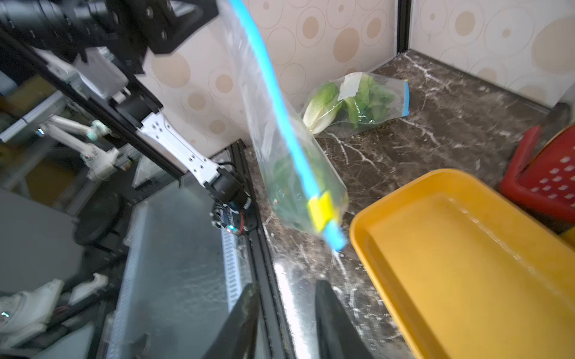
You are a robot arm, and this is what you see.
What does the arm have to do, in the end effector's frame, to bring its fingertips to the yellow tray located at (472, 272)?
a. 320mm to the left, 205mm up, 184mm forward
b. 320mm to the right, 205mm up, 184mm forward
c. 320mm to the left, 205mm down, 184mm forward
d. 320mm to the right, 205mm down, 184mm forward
d. 320mm to the right, 205mm down, 184mm forward
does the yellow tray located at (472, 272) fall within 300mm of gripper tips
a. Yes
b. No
b. No
